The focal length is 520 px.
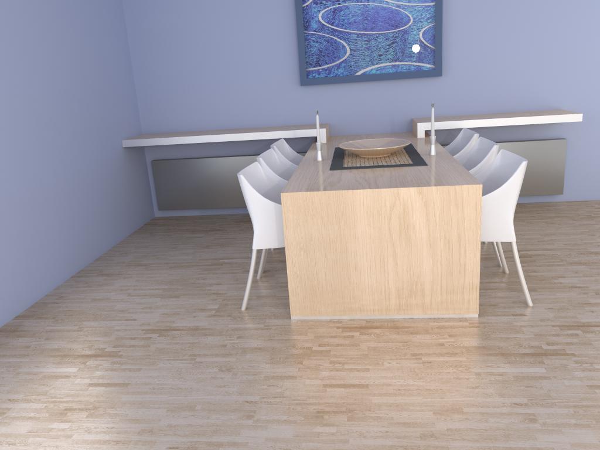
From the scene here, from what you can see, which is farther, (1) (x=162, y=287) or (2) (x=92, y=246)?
(2) (x=92, y=246)

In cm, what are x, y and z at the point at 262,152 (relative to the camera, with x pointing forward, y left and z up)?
(500, 36, 70)

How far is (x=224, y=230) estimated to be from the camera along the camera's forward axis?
4.66 meters

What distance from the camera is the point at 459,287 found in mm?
2711

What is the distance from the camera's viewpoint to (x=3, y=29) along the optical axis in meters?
3.14

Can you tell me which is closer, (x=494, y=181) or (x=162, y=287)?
(x=494, y=181)

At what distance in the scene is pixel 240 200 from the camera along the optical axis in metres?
5.08

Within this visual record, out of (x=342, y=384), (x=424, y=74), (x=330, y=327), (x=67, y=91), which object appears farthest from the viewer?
(x=424, y=74)

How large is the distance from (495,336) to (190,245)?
2.58 metres

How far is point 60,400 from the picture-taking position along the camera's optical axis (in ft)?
7.47

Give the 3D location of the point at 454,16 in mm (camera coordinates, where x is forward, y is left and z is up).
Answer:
(4476, -1330, 1799)

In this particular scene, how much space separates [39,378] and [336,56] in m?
3.46

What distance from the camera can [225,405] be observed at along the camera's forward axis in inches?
84.9

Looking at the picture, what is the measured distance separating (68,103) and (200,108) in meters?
1.38

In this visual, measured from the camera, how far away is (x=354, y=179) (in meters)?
2.89

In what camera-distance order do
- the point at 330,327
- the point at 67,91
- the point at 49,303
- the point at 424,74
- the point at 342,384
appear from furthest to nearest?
1. the point at 424,74
2. the point at 67,91
3. the point at 49,303
4. the point at 330,327
5. the point at 342,384

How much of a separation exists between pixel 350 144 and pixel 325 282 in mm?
1333

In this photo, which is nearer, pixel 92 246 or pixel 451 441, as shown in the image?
pixel 451 441

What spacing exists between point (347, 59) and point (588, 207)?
249 cm

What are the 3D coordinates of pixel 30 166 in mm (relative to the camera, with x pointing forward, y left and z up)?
(3353, 1741, 380)

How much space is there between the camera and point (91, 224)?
13.4 feet

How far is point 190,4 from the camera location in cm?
469

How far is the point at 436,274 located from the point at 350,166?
2.99 ft
